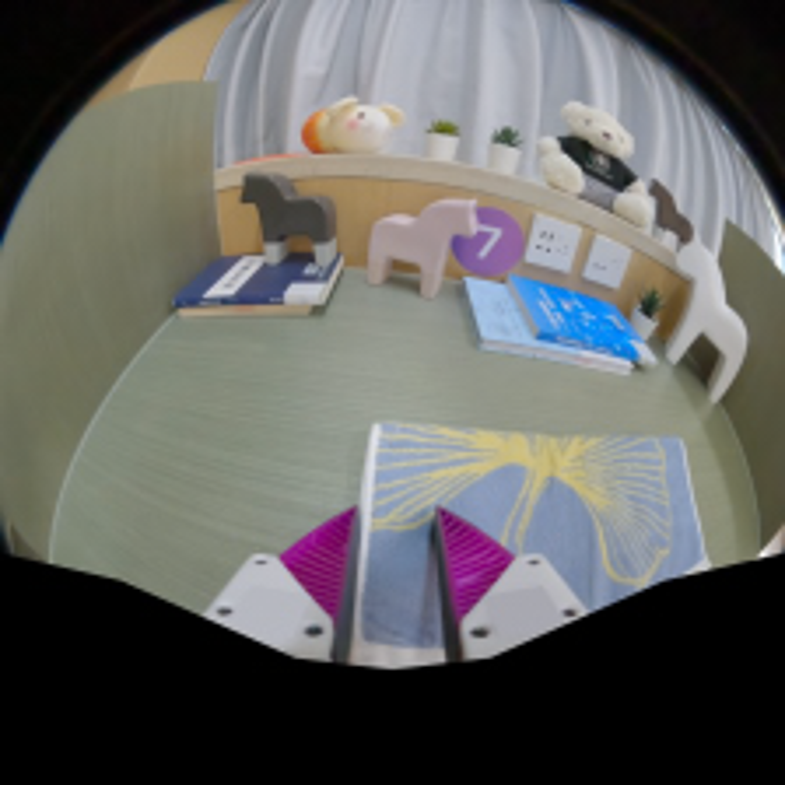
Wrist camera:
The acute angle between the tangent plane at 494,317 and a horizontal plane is 1 degree.
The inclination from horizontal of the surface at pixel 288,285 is 1 degree.
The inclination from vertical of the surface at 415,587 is 88 degrees.
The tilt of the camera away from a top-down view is 45 degrees.
